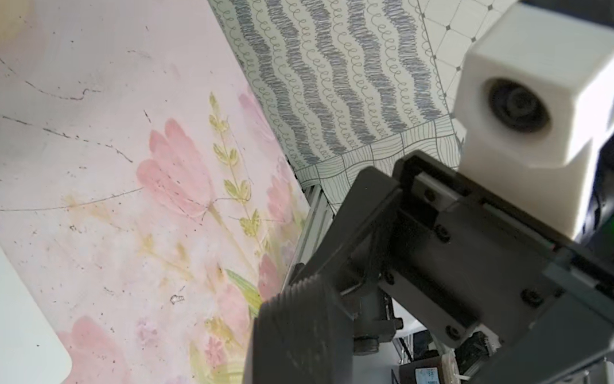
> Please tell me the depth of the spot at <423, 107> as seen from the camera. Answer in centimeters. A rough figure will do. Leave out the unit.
66
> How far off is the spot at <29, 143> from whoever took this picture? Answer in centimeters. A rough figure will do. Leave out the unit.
28
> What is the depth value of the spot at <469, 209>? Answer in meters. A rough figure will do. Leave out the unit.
0.16
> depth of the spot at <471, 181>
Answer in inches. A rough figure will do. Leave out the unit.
7
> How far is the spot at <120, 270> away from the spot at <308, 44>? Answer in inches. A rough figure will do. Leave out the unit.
18
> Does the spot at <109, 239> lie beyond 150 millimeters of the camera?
yes
